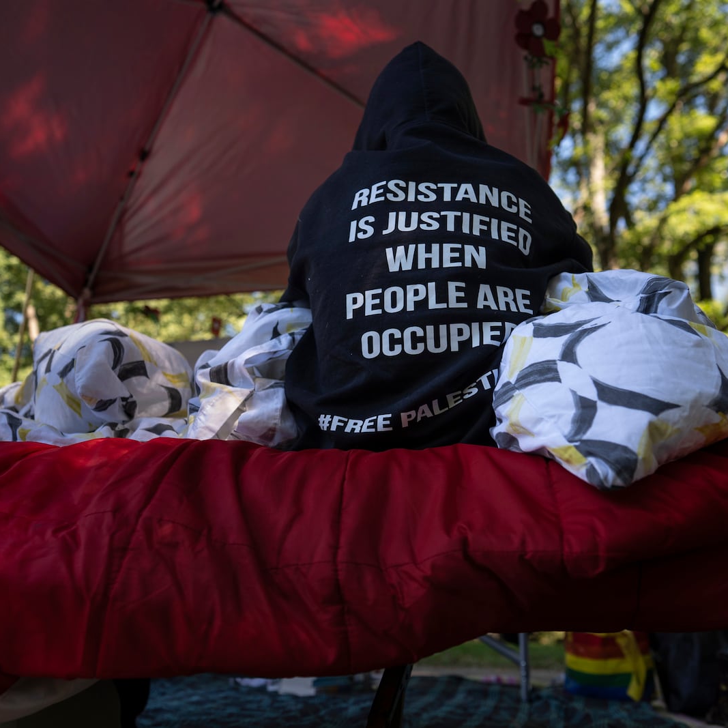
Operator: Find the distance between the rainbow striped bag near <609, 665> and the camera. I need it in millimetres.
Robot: Around 3355 mm
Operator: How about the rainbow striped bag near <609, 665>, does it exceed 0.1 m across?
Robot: Yes
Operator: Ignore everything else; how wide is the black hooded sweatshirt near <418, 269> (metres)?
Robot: Around 0.484 m
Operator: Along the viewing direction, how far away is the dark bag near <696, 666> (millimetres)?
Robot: Around 3192 mm
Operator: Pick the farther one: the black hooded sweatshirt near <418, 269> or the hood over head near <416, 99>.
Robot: The hood over head
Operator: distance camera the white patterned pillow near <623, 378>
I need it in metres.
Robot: Around 1.433 m
